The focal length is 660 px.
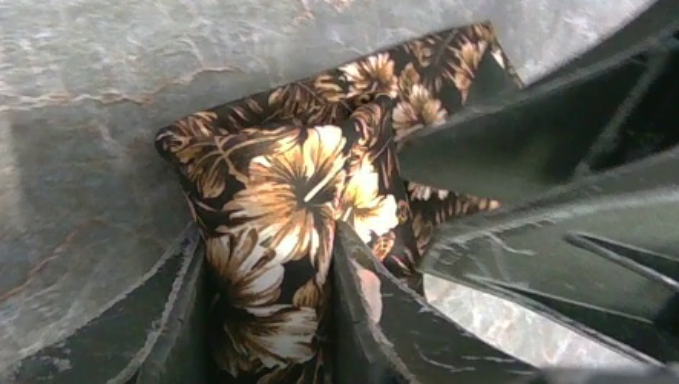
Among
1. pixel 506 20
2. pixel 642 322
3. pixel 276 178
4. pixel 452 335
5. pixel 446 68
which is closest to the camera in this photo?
pixel 452 335

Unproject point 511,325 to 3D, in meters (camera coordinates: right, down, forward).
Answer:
(0.073, 0.057, 0.296)

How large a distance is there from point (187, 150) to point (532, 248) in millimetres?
95

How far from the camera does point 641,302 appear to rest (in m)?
0.184

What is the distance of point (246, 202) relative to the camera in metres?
0.110

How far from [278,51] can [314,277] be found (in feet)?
0.287

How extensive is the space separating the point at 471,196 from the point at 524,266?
0.137 ft

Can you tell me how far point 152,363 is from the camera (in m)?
0.074

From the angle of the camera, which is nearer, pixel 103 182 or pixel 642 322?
pixel 103 182

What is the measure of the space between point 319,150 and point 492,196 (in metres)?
0.110

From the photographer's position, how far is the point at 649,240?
6.78 inches

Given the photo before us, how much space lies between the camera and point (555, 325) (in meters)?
0.331

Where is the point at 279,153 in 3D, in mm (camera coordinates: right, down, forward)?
(-10, -7, 112)

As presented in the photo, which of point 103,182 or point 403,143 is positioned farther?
point 403,143

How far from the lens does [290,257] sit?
0.113 metres

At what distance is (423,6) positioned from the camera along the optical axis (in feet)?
0.776

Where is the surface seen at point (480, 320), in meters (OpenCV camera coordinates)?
(0.056, 0.051, 0.276)

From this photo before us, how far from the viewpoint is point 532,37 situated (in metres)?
0.301

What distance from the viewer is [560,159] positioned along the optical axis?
20.8 centimetres

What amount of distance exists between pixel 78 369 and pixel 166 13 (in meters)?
0.106

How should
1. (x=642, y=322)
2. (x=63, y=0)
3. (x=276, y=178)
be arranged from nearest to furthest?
1. (x=276, y=178)
2. (x=63, y=0)
3. (x=642, y=322)

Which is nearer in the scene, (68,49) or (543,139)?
(68,49)

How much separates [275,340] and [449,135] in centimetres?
10.1
